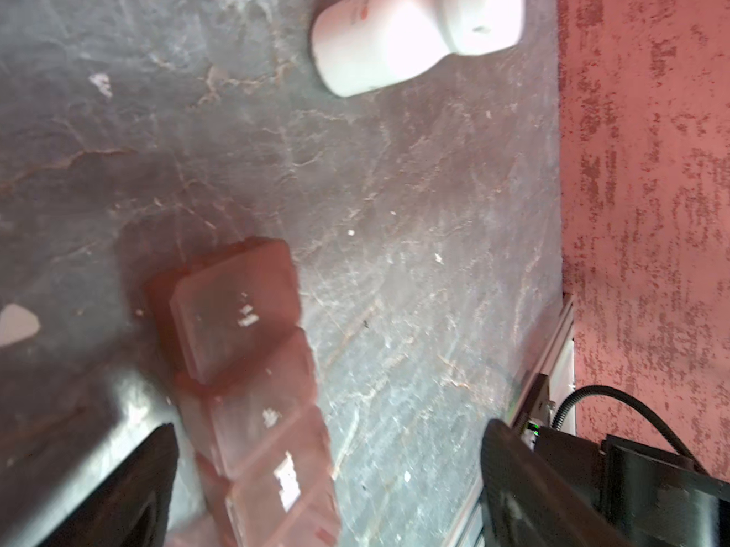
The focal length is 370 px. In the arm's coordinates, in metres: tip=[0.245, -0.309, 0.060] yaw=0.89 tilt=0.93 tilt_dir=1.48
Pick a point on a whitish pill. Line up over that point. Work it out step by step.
Whitish pill: pixel (14, 324)
Where the gripper would land: (260, 413)
Gap right in the picture: about -0.053 m
Gap up in the picture: about 0.030 m
Picture right, in the arm's axes = (cos(yaw), sin(yaw)) = (cos(0.89), sin(0.89)) = (0.629, 0.777)
Picture up, in the arm's axes = (-sin(yaw), cos(yaw)) = (-0.777, 0.629)
Move = gap right * picture right + gap up * picture up = -0.053 * (0.629, 0.777) + 0.030 * (-0.777, 0.629) = (-0.057, -0.022) m
Target = tip + move = (0.245, -0.309) + (-0.057, -0.022) = (0.188, -0.331) m
Length of the move = sqrt((-0.057)^2 + (-0.022)^2) = 0.061 m
Lined up already (within 0.02 m)? 0.061 >= 0.02, so no
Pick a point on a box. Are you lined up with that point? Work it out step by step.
Box: pixel (253, 365)
Where the gripper would land: (260, 413)
Gap right in the picture: about -0.002 m
Gap up in the picture: about 0.014 m
Picture right, in the arm's axes = (cos(yaw), sin(yaw)) = (cos(0.89), sin(0.89)) = (0.629, 0.777)
Picture up, in the arm's axes = (-sin(yaw), cos(yaw)) = (-0.777, 0.629)
Move = gap right * picture right + gap up * picture up = -0.002 * (0.629, 0.777) + 0.014 * (-0.777, 0.629) = (-0.012, 0.007) m
Target = tip + move = (0.245, -0.309) + (-0.012, 0.007) = (0.233, -0.302) m
Length of the move = sqrt((-0.012)^2 + 0.007^2) = 0.014 m
Lined up (within 0.02 m)? 0.014 < 0.02, so yes
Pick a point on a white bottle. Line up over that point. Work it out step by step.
White bottle: pixel (416, 16)
Where the gripper would land: (260, 413)
Gap right in the picture: about 0.044 m
Gap up in the picture: about 0.118 m
Picture right, in the arm's axes = (cos(yaw), sin(yaw)) = (cos(0.89), sin(0.89)) = (0.629, 0.777)
Picture up, in the arm's axes = (-sin(yaw), cos(yaw)) = (-0.777, 0.629)
Move = gap right * picture right + gap up * picture up = 0.044 * (0.629, 0.777) + 0.118 * (-0.777, 0.629) = (-0.064, 0.108) m
Target = tip + move = (0.245, -0.309) + (-0.064, 0.108) = (0.181, -0.201) m
Length of the move = sqrt((-0.064)^2 + 0.108^2) = 0.126 m
Lined up already (within 0.02 m)? 0.126 >= 0.02, so no
